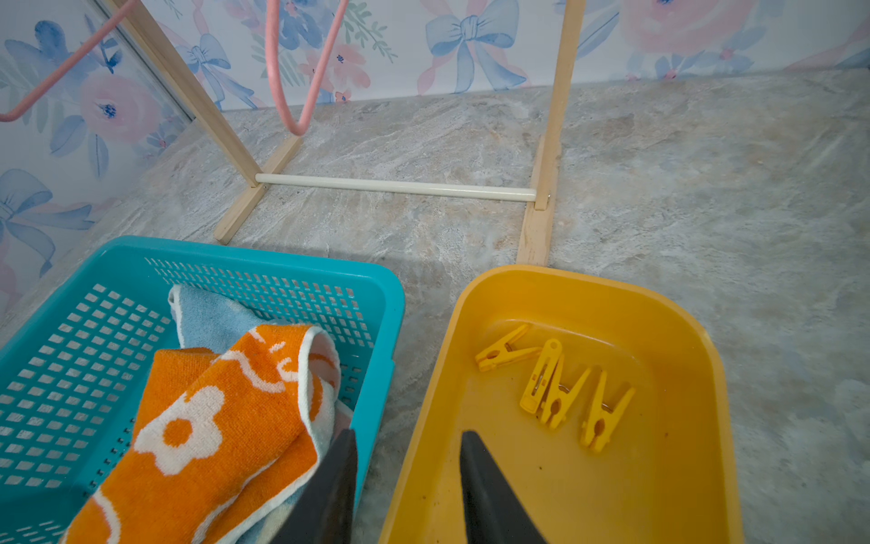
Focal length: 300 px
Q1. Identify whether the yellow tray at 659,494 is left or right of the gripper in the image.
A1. right

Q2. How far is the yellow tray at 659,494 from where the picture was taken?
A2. 20.0 cm

